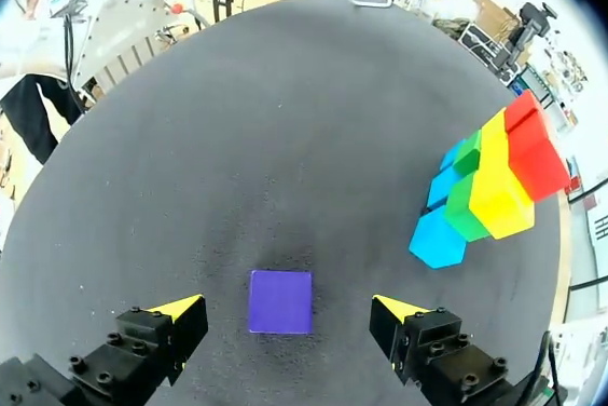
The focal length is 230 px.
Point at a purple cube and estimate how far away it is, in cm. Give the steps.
Location: (280, 301)
Opposite edges: (249, 302), (312, 302)
Size in pixels = 312 - 249 = 63 px
Actual size: about 2.8 cm
Distance from the camera = focal length * actual size / size in pixels = 230 * 2.8 / 63 = 10.2 cm
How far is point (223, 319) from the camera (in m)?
0.12
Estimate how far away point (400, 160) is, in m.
0.17
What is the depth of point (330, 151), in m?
0.16
